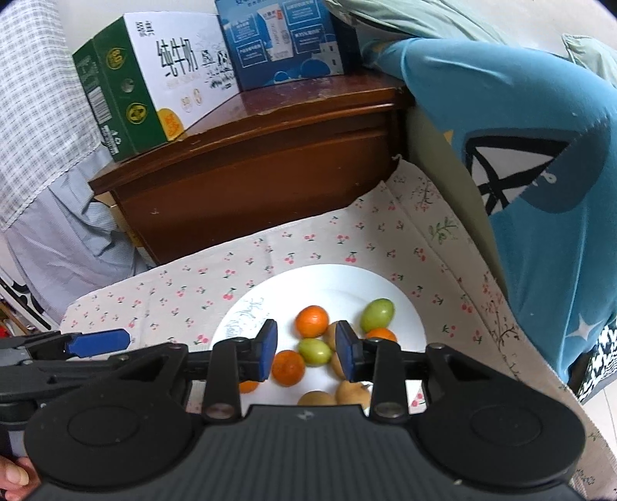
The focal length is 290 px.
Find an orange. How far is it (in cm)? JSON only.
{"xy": [311, 320], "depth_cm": 25.3}
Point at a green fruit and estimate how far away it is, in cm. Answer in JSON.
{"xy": [378, 313], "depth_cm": 24.3}
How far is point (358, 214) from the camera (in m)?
0.382
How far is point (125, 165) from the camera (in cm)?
33.9
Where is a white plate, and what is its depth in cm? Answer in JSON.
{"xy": [341, 289], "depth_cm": 30.0}
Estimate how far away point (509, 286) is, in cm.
15.9
